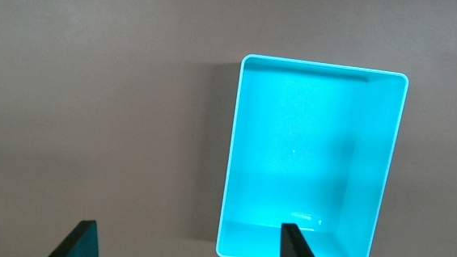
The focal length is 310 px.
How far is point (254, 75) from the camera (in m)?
0.550
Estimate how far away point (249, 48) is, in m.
0.545
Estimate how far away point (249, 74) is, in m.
0.550
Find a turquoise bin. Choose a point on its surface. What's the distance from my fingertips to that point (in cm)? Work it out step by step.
Where the fingertips would meet: at (191, 229), depth ~ 16.4 cm
Turquoise bin: at (315, 128), depth ~ 56.1 cm
Ahead = object depth - fingertip depth = 56.1 - 16.4 = 39.7 cm
Right of the fingertips ~ 19.7 cm
Down from the fingertips ~ -3.7 cm
Total distance = sqrt(ahead**2 + right**2 + down**2) = sqrt(39.7**2 + 19.7**2 + (-3.7)**2) = 44.5 cm
